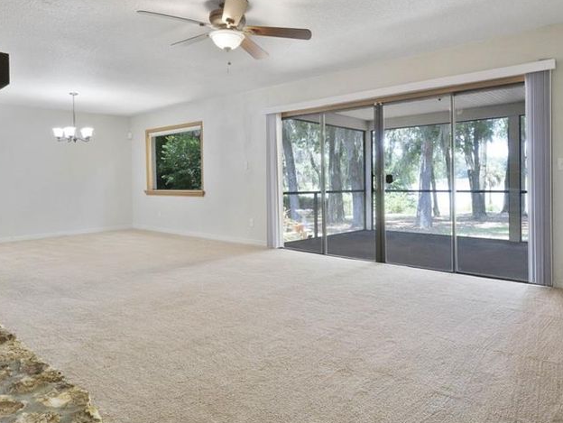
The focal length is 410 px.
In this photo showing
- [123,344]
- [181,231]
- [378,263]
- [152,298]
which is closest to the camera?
[123,344]

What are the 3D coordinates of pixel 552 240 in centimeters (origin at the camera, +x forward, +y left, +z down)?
(364, -251, 27)

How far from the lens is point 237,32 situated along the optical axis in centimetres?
310

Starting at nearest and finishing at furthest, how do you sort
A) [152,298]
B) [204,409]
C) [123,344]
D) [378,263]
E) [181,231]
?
[204,409] < [123,344] < [152,298] < [378,263] < [181,231]

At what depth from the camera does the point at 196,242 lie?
695 centimetres

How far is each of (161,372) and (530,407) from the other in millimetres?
1870

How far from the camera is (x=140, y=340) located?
2.88 metres

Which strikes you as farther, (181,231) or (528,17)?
(181,231)

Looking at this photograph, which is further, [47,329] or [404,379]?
[47,329]

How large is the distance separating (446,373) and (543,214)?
2.24 m

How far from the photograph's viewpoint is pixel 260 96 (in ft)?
20.4

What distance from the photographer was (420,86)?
4.34 m

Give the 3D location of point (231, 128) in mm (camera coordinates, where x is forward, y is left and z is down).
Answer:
(6753, 797, -1373)

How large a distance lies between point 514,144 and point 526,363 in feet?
8.65

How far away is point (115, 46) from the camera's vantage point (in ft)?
13.8

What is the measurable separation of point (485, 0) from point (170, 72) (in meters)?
3.77

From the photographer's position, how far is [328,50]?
13.9ft

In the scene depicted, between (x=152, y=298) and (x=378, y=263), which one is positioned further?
(x=378, y=263)

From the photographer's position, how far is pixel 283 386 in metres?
2.19

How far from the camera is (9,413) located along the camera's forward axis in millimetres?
1507

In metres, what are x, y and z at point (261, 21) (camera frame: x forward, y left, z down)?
(3.44, 0.17, -1.64)

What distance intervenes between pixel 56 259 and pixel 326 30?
4.59 meters

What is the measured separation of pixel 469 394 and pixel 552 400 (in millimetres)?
369
